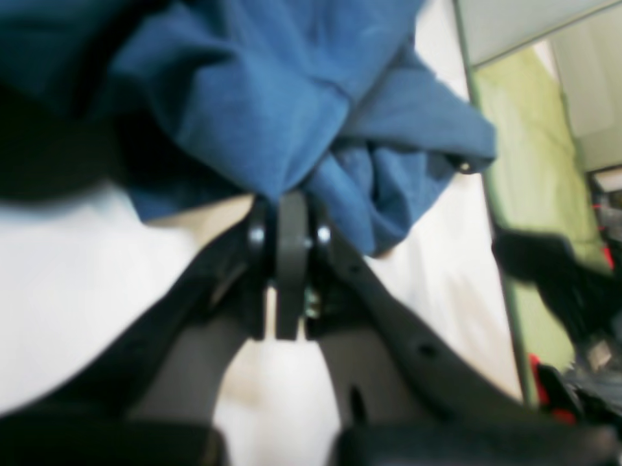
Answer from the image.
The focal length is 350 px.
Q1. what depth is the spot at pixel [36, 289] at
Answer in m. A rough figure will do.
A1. 0.12 meters

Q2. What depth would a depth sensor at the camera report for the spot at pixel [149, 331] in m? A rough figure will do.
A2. 0.06 meters

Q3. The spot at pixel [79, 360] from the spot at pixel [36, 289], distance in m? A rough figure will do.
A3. 0.03 meters

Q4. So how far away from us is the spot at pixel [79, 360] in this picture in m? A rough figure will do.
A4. 0.12 meters

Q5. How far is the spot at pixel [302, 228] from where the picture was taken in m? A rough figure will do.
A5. 0.10 meters

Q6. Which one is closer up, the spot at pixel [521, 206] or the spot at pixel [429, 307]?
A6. the spot at pixel [429, 307]

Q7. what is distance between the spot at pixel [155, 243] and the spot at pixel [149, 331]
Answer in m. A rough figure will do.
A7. 0.10 meters

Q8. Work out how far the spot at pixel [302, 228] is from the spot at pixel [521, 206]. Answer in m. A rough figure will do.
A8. 0.57 meters

